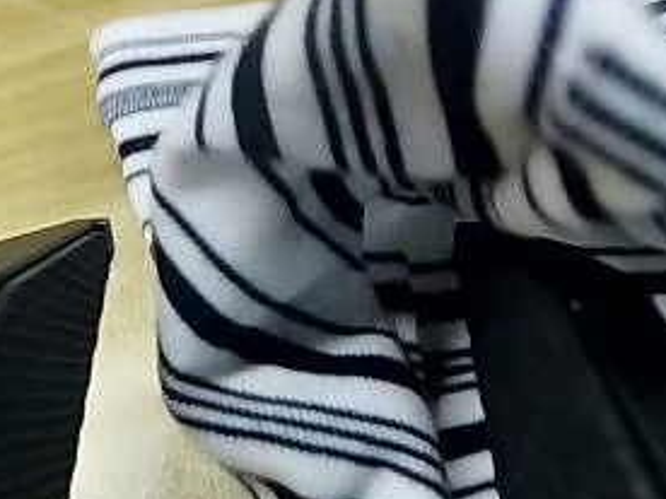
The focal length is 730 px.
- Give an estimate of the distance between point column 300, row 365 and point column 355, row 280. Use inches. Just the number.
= 0.5
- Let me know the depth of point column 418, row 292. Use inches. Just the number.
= 4.1
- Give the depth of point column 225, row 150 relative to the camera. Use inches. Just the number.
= 3.6
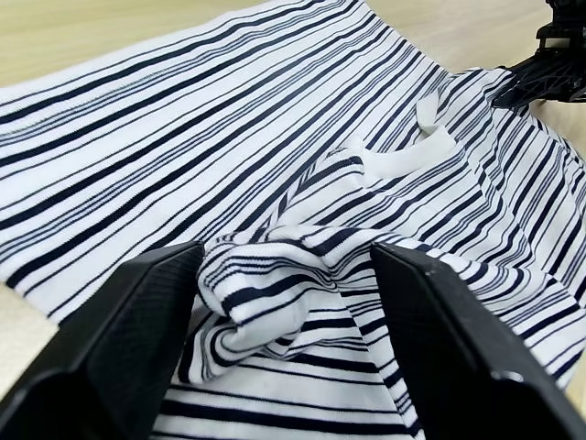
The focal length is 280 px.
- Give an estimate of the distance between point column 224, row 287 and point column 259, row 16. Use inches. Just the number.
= 8.1
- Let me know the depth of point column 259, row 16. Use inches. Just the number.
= 7.8
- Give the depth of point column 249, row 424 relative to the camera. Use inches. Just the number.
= 3.5
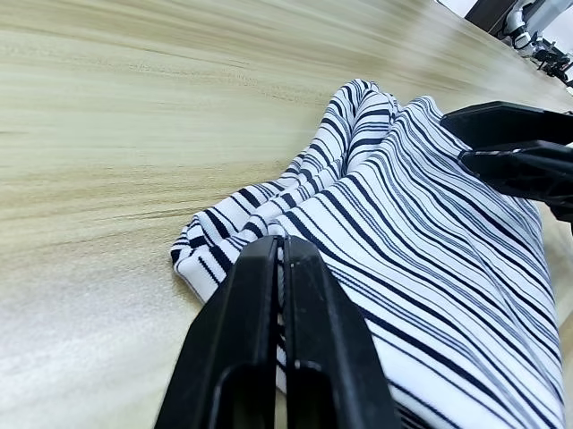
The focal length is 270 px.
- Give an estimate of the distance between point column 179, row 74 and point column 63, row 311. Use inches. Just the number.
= 5.5
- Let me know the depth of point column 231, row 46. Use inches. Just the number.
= 7.8
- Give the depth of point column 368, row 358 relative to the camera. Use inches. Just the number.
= 2.2
